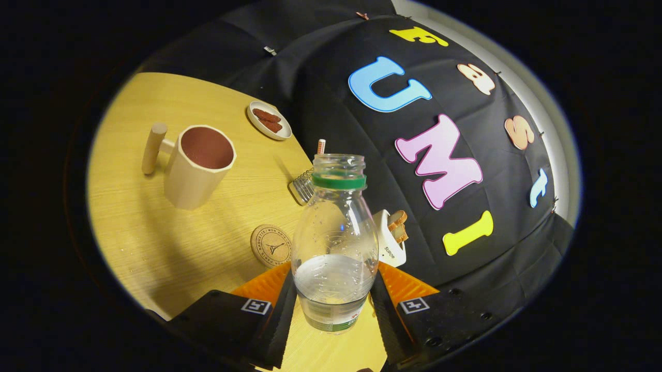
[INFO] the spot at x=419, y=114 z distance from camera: 56.7 cm.
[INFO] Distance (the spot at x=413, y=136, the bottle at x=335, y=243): 65.4 cm.
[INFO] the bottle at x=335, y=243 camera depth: 9.6 cm.
